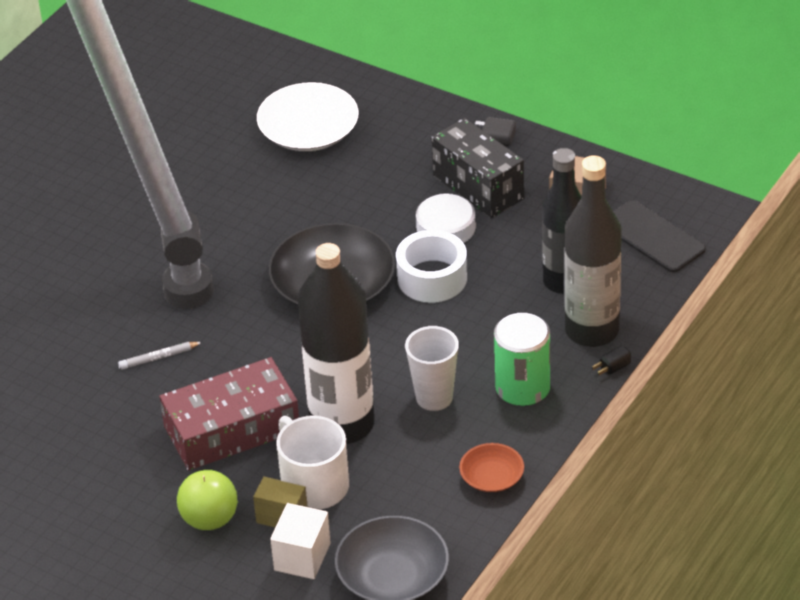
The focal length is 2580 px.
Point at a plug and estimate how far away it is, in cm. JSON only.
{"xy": [499, 129], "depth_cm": 387.7}
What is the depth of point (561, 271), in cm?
361.9
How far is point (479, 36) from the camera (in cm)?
527.7
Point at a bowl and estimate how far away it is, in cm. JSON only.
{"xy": [391, 558], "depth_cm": 330.2}
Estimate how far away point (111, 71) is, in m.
3.366
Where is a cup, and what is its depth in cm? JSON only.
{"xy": [432, 366], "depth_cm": 342.1}
